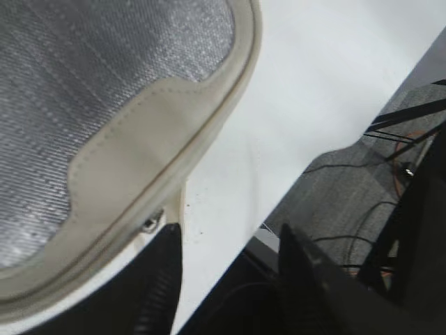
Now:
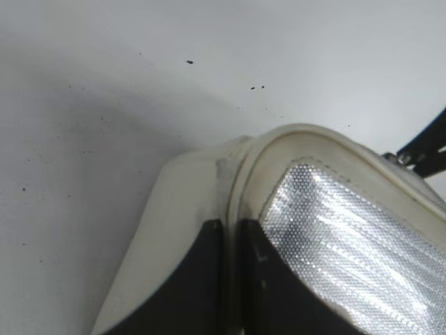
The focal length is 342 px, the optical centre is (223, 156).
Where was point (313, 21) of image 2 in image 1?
out of view
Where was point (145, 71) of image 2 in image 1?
out of view
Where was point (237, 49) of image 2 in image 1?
out of view
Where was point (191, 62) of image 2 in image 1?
out of view
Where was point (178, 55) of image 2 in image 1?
out of view
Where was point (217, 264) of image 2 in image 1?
on the gripper
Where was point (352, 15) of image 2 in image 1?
out of view
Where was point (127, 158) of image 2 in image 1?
out of view
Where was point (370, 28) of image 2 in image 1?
out of view
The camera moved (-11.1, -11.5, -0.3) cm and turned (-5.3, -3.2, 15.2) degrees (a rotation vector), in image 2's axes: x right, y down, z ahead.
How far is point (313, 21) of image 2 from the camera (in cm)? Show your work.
Match in image 1: out of view, so can't triangulate
Depth ≈ 29.0 cm
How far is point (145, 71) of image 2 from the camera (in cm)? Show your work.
Match in image 1: out of view, so can't triangulate
Depth ≈ 24.7 cm
